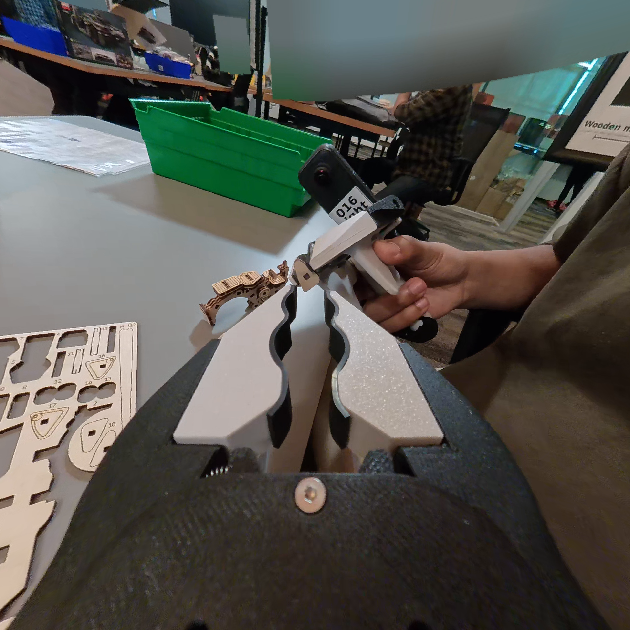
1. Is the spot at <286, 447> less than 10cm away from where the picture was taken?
no
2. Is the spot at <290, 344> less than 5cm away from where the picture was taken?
no
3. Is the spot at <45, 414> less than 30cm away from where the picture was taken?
yes
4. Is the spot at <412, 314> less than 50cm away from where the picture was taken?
yes
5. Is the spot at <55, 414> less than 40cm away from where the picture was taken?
yes
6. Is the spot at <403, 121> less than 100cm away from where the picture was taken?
no
